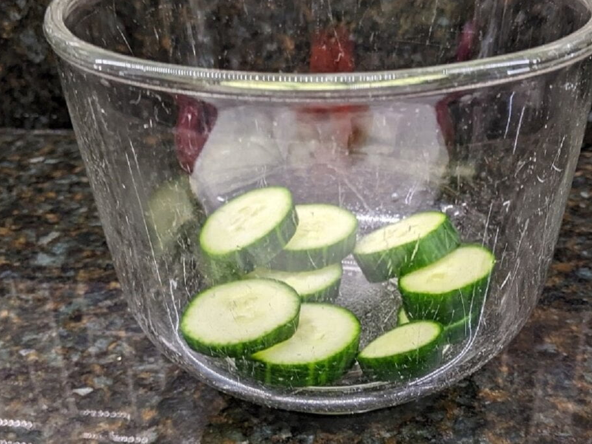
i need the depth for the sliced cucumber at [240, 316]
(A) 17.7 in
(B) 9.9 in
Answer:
A
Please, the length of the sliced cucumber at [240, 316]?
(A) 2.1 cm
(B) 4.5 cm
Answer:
B
